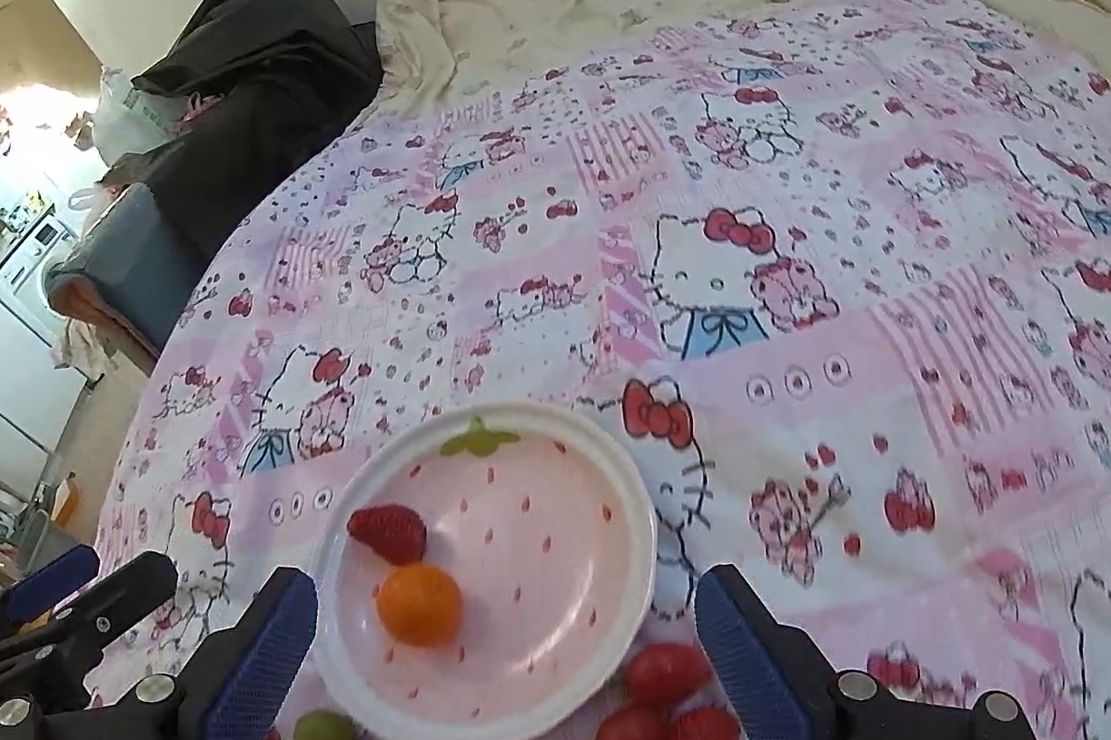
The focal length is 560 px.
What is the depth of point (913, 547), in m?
0.196
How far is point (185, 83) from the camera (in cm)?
89.3
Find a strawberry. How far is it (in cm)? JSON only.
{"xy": [389, 531], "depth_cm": 30.2}
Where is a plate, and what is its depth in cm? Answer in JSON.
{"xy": [535, 510], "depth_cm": 31.0}
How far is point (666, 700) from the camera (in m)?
0.204
